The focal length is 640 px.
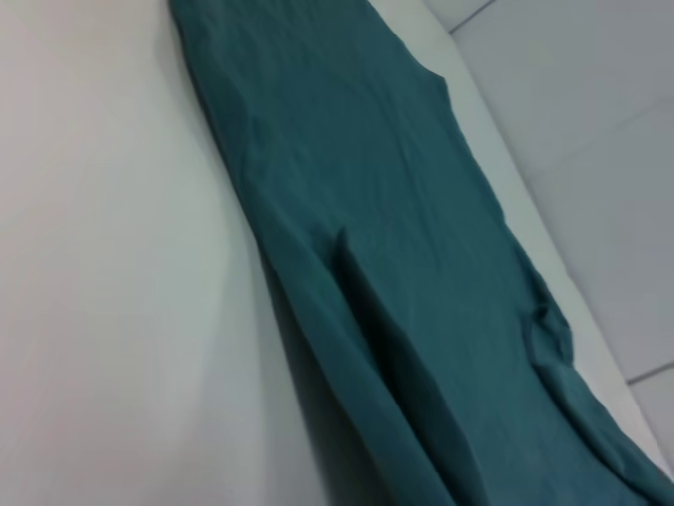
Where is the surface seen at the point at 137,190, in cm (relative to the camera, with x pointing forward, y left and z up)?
(25.0, 7.5, 2.6)

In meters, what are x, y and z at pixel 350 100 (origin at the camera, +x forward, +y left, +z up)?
(0.521, -0.016, 0.127)

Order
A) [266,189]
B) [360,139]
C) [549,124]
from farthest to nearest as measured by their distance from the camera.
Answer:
[549,124]
[360,139]
[266,189]

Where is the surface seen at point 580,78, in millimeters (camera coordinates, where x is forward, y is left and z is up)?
(1135, -439, 314)

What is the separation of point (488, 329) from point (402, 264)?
122mm

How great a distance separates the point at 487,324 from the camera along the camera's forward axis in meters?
0.512

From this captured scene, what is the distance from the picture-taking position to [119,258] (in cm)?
22.4

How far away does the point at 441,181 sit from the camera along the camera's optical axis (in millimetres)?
619

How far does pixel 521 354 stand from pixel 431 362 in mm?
193

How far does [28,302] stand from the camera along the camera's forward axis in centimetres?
18.5

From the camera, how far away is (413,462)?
0.285 meters

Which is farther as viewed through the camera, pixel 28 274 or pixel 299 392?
pixel 299 392

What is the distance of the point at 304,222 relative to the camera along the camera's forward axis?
1.113 ft

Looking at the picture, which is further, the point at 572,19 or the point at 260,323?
the point at 572,19

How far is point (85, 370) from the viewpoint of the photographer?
188mm

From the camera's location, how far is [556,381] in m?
0.568

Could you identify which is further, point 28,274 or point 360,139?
point 360,139

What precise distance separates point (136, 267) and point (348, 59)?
39.8 cm

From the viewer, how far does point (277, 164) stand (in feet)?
1.143

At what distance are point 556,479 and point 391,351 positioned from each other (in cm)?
21.2

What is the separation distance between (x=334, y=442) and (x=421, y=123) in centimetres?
46.6

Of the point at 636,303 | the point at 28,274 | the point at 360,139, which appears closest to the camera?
the point at 28,274

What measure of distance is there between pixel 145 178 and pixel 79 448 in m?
0.119
